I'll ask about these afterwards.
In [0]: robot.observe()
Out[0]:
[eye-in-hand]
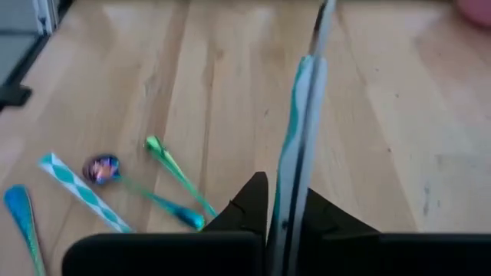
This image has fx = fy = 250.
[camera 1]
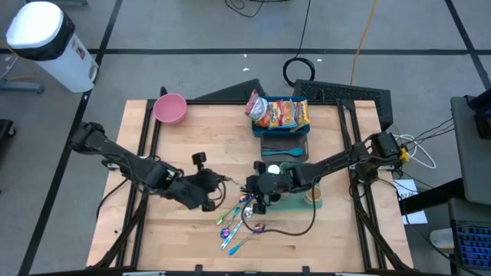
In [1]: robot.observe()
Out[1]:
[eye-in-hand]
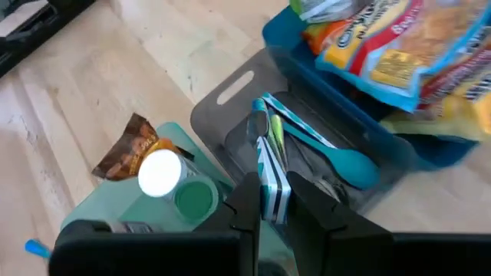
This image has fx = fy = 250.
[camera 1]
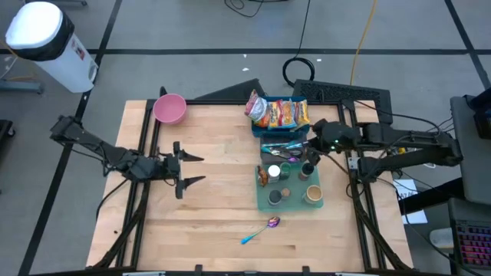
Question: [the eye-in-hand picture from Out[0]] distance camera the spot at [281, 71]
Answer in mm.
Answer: 320 millimetres.

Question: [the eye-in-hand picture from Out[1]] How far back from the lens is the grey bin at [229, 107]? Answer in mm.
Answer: 318 millimetres.

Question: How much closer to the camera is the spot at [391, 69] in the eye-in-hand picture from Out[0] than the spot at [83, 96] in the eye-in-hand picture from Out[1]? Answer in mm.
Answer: 125 millimetres.

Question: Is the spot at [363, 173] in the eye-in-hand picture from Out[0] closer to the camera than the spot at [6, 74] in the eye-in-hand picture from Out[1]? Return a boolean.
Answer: True

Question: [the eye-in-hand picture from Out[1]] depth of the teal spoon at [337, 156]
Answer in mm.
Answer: 290 millimetres.

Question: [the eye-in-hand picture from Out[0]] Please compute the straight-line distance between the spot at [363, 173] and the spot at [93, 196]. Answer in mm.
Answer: 250 millimetres.

